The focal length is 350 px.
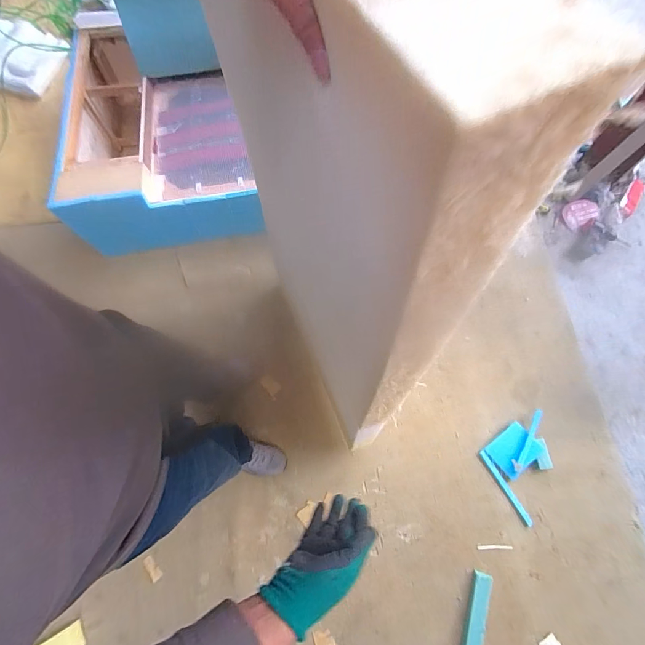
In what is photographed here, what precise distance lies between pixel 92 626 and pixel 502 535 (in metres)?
1.304

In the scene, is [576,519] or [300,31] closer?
[300,31]

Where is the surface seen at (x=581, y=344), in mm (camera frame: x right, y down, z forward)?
(996, 84, 1358)

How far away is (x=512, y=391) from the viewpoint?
4.337 ft

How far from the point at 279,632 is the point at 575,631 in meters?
1.265

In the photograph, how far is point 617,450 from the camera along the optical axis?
4.057 ft

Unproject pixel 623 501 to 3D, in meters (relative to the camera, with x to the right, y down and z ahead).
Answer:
(0.988, 0.589, 1.159)

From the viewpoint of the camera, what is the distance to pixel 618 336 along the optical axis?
1.383 meters

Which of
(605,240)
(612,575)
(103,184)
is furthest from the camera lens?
(605,240)

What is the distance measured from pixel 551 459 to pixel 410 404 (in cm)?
50.5

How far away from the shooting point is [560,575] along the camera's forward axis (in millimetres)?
1138

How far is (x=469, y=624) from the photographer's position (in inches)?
43.20

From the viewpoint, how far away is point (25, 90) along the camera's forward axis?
1889 millimetres

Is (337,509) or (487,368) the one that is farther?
(487,368)

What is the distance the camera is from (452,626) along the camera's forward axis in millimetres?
1115

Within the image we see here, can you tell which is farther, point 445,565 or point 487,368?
point 487,368

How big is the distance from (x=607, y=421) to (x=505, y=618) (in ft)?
2.467

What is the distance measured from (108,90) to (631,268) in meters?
2.355

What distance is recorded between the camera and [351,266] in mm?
1597

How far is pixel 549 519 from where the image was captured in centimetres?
119.2

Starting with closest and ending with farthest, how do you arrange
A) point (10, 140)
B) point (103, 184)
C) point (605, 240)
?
point (103, 184) < point (605, 240) < point (10, 140)

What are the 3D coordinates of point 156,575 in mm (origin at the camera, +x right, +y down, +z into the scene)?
(-537, 820, 1143)

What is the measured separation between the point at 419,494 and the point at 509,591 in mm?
386
